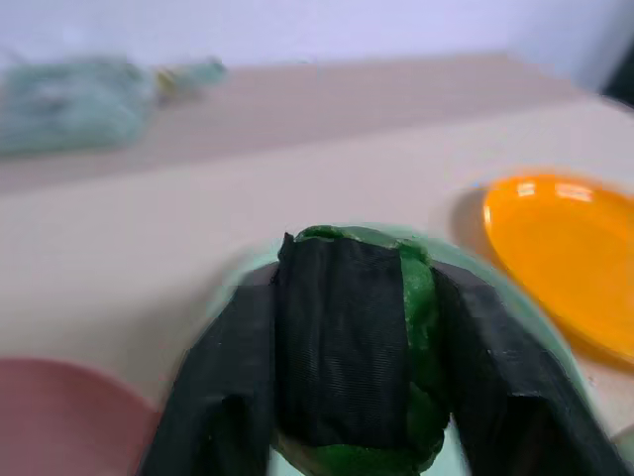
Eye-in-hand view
Range to the surface at <136, 144>?
0.342 m
Range to the dark green leafy ball located at <416, 298>?
0.084 m
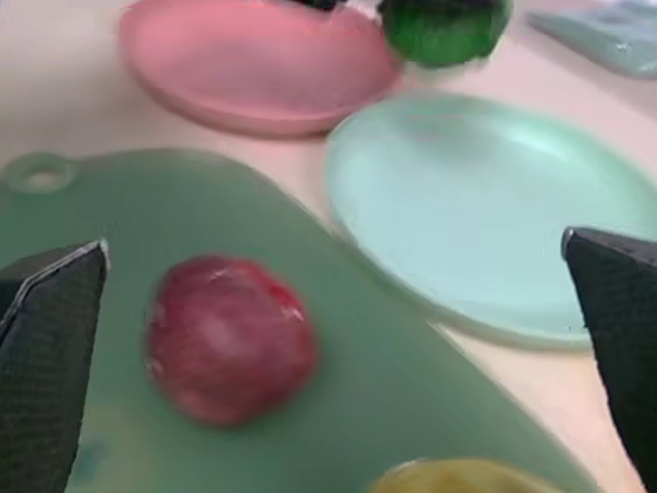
Range to the surface at <291, 243>?
0.321 m
Range to the pink plate located at <246, 62>?
0.446 m
